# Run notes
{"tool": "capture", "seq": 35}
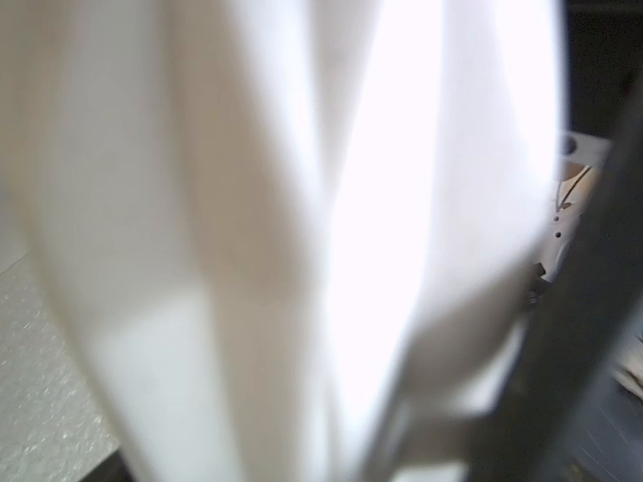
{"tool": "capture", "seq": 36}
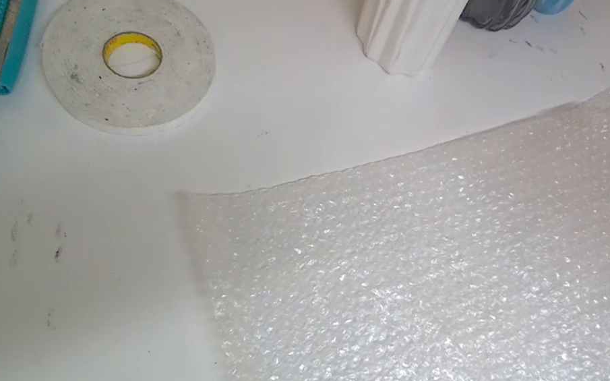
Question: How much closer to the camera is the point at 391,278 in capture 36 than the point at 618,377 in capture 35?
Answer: 22.9 cm

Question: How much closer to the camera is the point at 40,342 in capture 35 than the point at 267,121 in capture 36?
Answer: 10.8 cm

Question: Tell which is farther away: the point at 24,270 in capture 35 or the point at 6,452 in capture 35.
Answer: The point at 24,270 in capture 35

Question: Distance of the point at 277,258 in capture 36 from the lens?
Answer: Approximately 33.6 cm

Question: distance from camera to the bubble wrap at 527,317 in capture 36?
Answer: Approximately 33.8 cm

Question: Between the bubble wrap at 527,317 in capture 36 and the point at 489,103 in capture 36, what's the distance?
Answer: Approximately 19.4 cm

